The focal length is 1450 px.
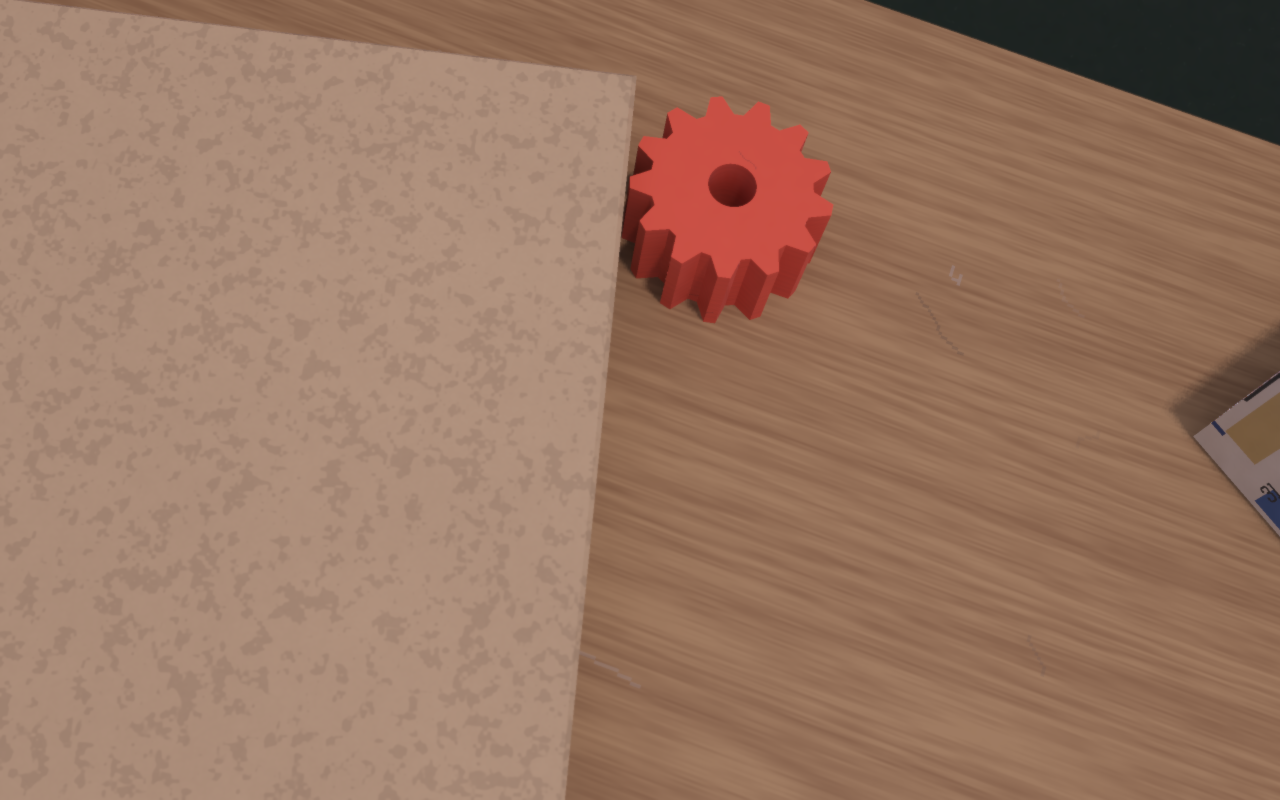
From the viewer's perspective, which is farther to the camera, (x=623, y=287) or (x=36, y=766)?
(x=623, y=287)

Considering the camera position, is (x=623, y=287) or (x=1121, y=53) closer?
(x=623, y=287)

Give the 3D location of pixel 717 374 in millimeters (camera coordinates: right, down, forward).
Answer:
(13, -4, 251)

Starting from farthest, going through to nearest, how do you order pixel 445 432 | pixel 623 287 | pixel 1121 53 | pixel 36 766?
1. pixel 1121 53
2. pixel 623 287
3. pixel 445 432
4. pixel 36 766

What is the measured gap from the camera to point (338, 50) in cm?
23.9

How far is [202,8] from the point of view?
0.268m

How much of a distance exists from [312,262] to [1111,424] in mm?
140

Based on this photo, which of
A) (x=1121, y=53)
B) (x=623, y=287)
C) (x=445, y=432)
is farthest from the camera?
(x=1121, y=53)

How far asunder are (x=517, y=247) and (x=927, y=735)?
0.102 meters

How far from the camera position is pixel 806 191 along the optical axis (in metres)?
0.245

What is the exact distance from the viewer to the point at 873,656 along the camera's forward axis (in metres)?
0.236

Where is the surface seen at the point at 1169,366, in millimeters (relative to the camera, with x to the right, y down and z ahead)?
(95, -6, 260)

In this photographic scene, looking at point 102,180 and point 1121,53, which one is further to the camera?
point 1121,53

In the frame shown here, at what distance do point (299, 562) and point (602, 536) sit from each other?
53 mm

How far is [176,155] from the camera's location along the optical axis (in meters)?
0.230

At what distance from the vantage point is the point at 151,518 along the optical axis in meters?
0.209

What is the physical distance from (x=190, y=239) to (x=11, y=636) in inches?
2.56

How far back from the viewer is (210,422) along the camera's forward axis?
0.704 feet

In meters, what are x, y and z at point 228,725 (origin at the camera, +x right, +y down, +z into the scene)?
(-0.057, 0.045, 0.200)

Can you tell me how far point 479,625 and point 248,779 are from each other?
0.038 meters

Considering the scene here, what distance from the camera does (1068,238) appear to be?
0.267m

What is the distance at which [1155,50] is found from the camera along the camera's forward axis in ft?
2.155

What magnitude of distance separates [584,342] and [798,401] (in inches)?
1.79
